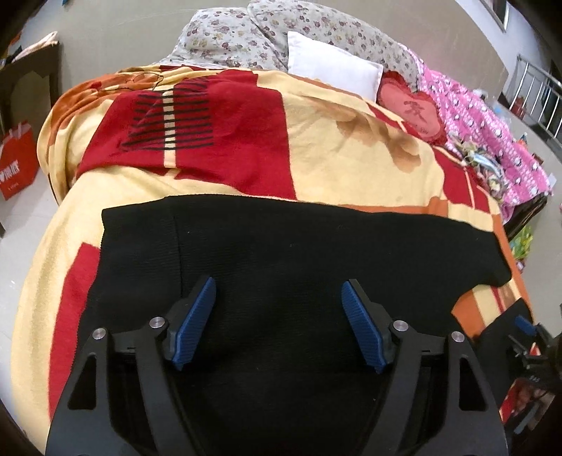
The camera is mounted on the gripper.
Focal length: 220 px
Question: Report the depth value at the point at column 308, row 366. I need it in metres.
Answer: 0.101

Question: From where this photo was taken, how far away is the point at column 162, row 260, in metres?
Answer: 0.114

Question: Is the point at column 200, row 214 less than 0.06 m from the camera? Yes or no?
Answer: No

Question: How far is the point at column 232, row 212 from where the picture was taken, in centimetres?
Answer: 14.0

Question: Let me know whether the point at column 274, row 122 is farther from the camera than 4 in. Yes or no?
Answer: Yes

